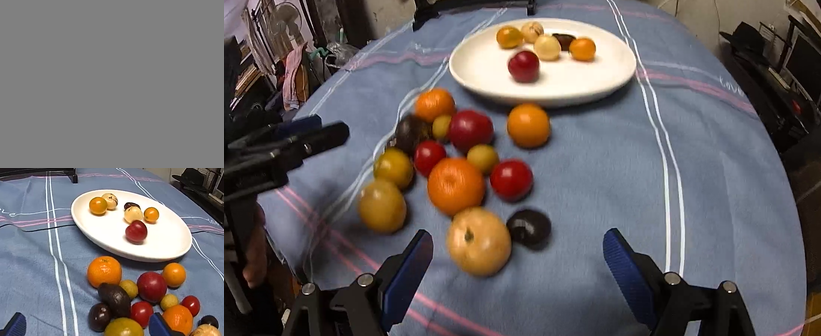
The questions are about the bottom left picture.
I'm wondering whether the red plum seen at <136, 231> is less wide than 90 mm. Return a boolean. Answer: true
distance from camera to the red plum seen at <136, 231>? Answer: about 286 mm
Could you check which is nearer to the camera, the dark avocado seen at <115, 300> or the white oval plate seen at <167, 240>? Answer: the dark avocado
